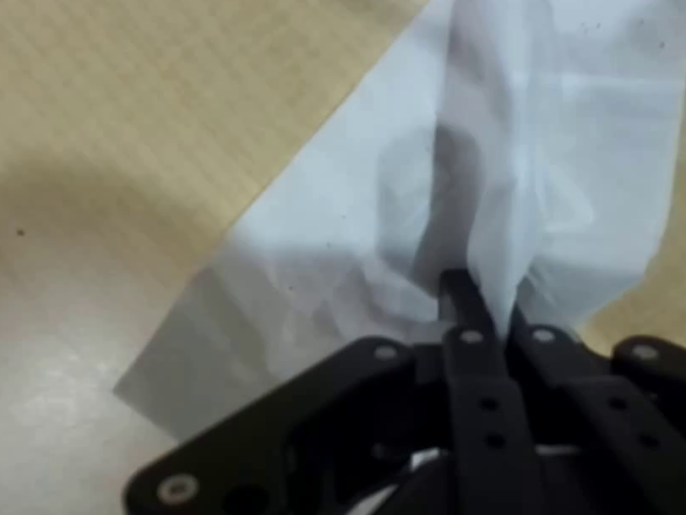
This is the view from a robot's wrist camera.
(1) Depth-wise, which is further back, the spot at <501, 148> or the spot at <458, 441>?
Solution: spot at <501, 148>
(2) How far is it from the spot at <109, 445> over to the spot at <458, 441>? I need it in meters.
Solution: 0.127
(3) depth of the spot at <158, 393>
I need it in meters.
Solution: 0.177
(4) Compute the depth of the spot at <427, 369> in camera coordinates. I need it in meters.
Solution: 0.125
